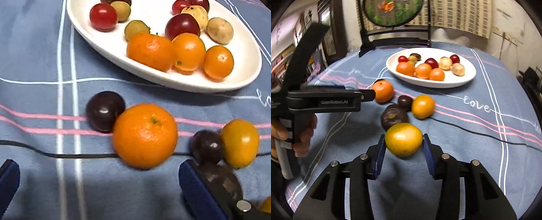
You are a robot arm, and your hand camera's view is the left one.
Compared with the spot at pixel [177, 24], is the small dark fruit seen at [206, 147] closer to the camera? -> yes
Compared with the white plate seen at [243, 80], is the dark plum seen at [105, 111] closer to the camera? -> yes
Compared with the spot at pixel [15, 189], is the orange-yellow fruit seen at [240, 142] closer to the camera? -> no
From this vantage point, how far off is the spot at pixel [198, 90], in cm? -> 18.4 centimetres
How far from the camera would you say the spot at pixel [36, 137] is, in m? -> 0.148 metres
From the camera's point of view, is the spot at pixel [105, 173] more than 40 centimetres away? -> no
